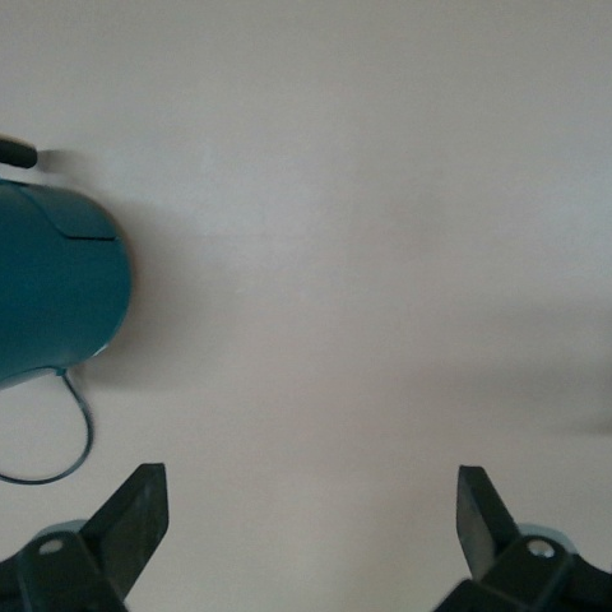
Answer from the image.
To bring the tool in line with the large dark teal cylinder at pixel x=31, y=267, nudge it left.
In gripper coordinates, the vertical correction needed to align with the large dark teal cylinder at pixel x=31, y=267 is 7.8 cm up.
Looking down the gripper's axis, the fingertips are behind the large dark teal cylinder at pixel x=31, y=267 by 29.3 cm.
